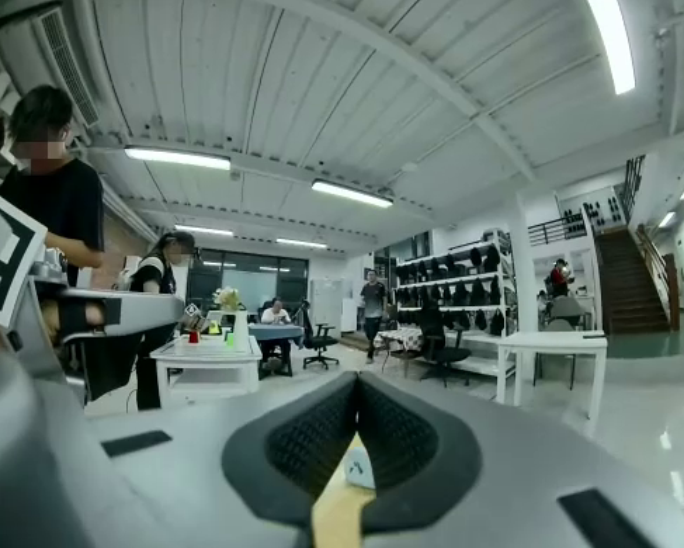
The point at 211,259 is how far from the camera?
Approximately 4.93 m.

What is the distance between the camera and the point at 318,97?
Approximately 1.59 m.

Estimate the distance between the camera and the point at 496,107.
Approximately 1.30 m.

What's the camera's distance to the point at 443,211?
Approximately 3.52 m.

What depth does the camera see the point at 336,225 at?
Approximately 4.64 m.

Give me the range from the camera to the point at 403,75.
Approximately 1.29 m.

From the point at 496,107, how far is the point at 211,259?
Approximately 6.01 m.

